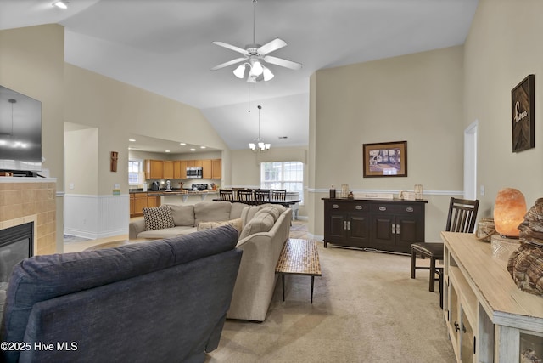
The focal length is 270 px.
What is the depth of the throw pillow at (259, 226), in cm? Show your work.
Endpoints: (242, 231), (274, 221)
Actual size: about 31.0 cm
Size in pixels = sqrt((274 - 242)^2 + (231 - 221)^2) = 34 px
Depth = focal length * actual size / size in pixels = 270 * 31.0 / 34 = 246.2 cm
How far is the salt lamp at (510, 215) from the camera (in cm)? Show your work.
Endpoints: (510, 187), (510, 237)
Actual size: about 29.4 cm
Size in pixels = 237 - 187 = 50 px
Depth = focal length * actual size / size in pixels = 270 * 29.4 / 50 = 158.8 cm
